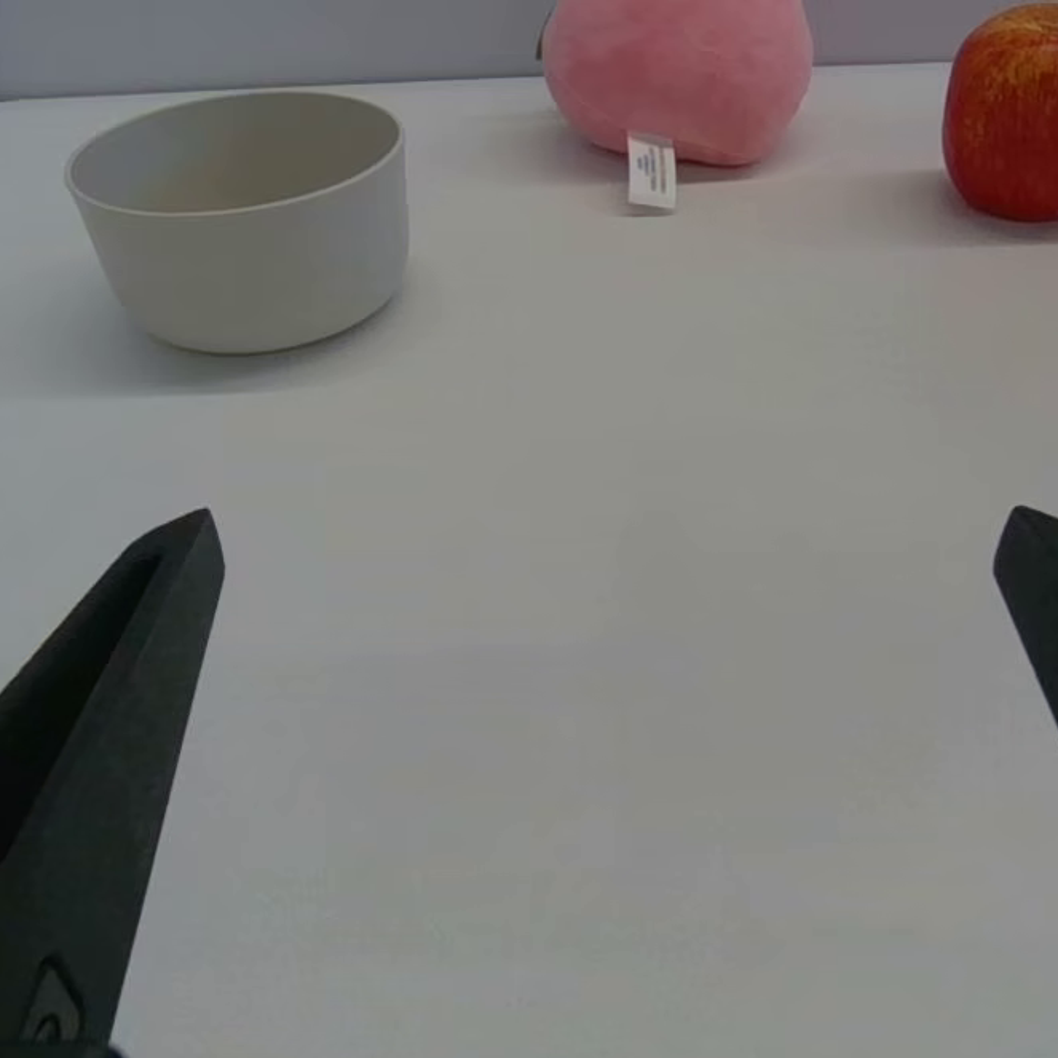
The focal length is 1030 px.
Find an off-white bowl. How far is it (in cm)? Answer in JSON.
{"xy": [228, 260], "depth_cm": 31.1}
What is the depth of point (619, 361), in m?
0.339
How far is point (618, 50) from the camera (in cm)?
42.3
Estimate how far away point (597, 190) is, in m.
0.444
